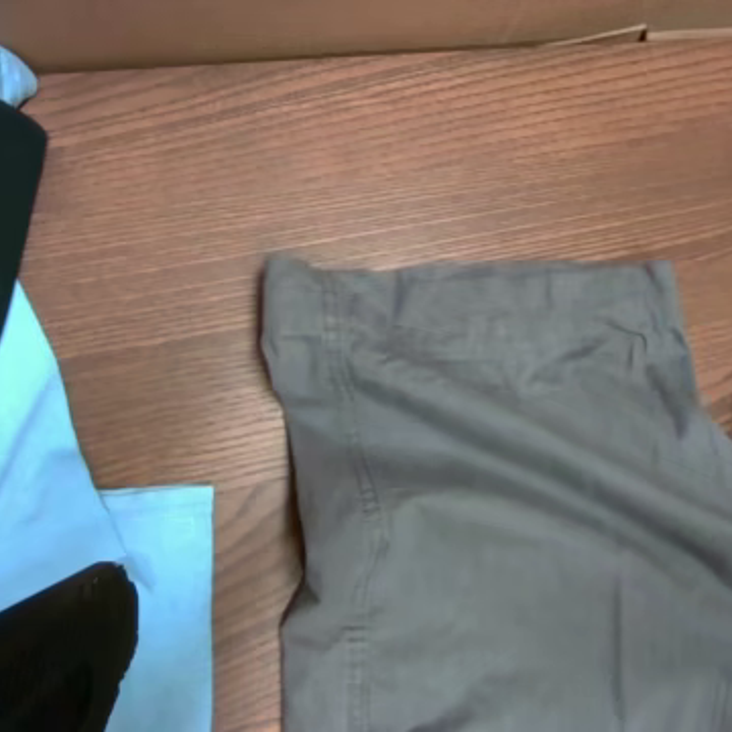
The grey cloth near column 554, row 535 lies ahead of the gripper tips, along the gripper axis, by 26 cm.
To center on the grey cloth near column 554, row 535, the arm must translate right.
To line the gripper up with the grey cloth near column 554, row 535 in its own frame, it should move 6 cm to the right and 21 cm down.
